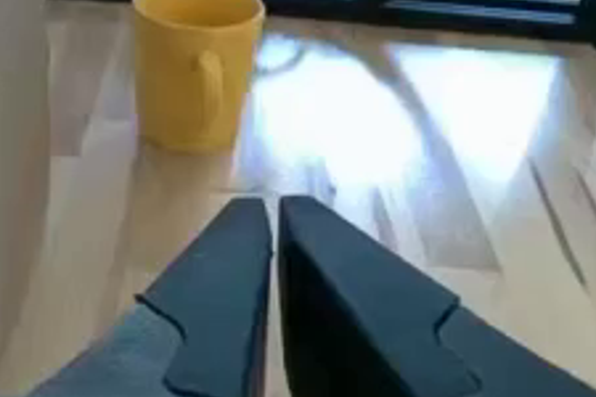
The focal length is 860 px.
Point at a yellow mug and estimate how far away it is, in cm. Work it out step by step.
Pixel: (192, 78)
Edges: (136, 64), (252, 64)
Size in pixels = 252 - 136 = 116 px
Actual size ≈ 7.4 cm
Distance from the camera = focal length * actual size / size in pixels = 860 * 7.4 / 116 = 54.9 cm
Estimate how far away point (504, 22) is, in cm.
77.3
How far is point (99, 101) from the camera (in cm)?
61.0
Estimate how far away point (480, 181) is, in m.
0.558
